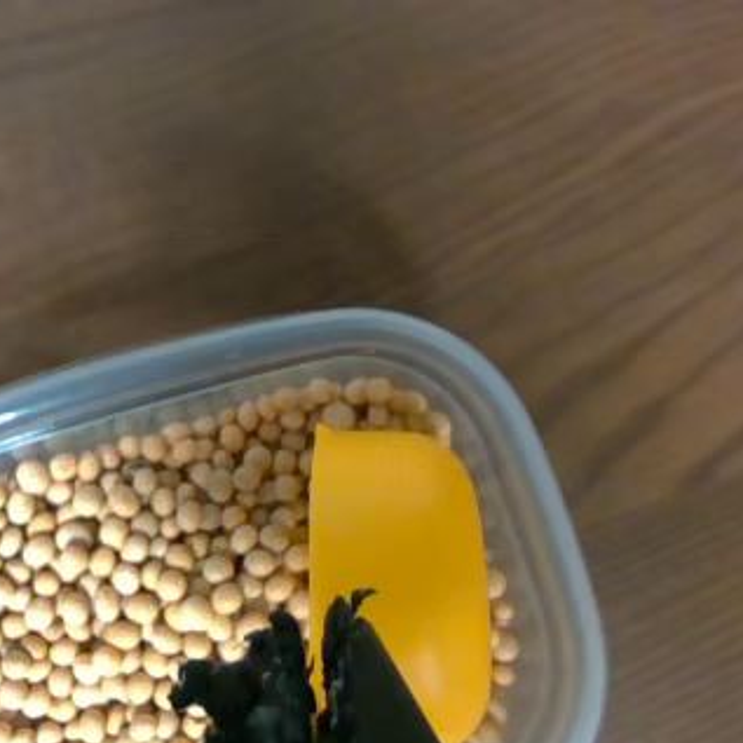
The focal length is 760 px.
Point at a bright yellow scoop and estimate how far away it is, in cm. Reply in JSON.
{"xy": [397, 528], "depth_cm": 12.9}
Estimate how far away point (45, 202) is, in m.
0.236
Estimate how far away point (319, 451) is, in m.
0.141
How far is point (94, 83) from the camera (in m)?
0.243
